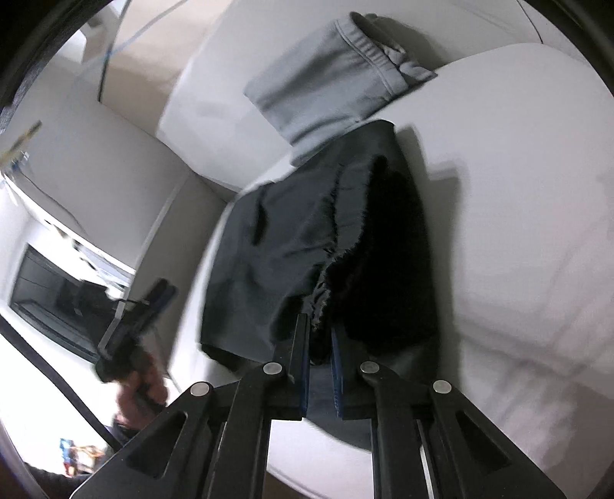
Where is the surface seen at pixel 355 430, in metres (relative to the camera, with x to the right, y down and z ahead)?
(0.026, 0.107, 0.123)

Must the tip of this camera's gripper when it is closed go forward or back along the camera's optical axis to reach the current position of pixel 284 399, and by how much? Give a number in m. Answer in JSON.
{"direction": "back", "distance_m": 0.063}

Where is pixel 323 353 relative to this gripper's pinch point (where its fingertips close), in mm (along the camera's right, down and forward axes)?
(3, 7, -20)

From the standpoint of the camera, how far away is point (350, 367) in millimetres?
78

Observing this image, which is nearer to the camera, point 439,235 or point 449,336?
point 449,336

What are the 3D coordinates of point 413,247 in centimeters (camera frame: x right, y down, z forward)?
(7.0, -1.1, 15.9)

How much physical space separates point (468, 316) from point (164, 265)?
706 mm

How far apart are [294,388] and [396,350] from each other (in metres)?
0.082

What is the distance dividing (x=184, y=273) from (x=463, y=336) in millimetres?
700

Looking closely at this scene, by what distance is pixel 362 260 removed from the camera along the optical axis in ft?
0.418

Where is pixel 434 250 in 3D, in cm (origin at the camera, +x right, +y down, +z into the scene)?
(8.8, -0.9, 15.9)

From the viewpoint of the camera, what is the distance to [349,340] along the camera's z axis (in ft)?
0.310

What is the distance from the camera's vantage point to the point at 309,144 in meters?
0.407

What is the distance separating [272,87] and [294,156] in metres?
0.151

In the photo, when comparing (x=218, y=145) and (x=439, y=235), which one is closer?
(x=439, y=235)

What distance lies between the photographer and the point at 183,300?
0.602 metres

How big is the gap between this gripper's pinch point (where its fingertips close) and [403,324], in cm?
5.2

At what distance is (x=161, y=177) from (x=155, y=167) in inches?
2.27

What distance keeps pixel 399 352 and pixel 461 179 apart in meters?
0.151

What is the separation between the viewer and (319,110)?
35.6 centimetres

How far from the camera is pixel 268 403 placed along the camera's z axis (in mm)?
64

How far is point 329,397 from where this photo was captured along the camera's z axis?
145 millimetres

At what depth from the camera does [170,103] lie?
47.8 centimetres

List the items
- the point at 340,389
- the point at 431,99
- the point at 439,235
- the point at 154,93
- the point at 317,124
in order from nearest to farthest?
the point at 340,389, the point at 439,235, the point at 431,99, the point at 317,124, the point at 154,93

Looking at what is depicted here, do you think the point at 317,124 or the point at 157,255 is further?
the point at 157,255

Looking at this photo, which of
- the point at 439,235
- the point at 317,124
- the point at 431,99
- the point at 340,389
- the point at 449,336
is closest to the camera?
the point at 340,389

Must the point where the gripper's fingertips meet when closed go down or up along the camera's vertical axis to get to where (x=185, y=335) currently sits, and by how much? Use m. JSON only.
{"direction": "down", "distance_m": 0.126}
